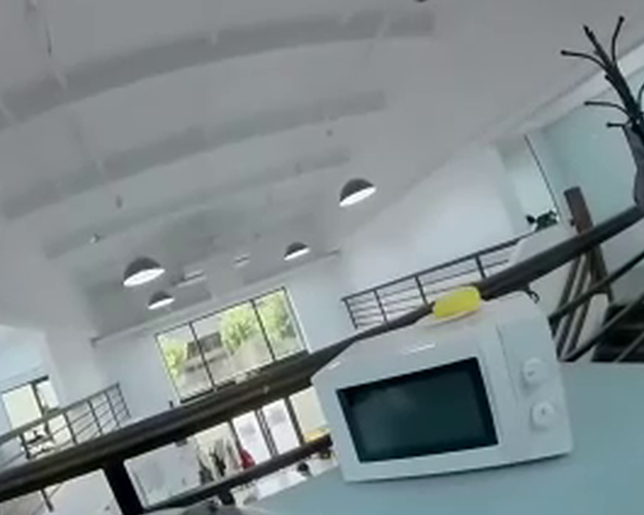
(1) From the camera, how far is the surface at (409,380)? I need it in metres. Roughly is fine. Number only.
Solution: 0.64
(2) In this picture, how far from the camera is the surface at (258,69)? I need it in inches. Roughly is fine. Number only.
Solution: 150
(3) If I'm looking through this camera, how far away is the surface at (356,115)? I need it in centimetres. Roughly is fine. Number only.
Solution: 545
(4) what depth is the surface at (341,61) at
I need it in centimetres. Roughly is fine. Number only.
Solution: 436
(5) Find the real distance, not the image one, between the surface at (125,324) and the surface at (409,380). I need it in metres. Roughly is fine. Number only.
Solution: 6.72
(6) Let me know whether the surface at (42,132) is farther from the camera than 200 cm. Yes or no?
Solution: Yes.
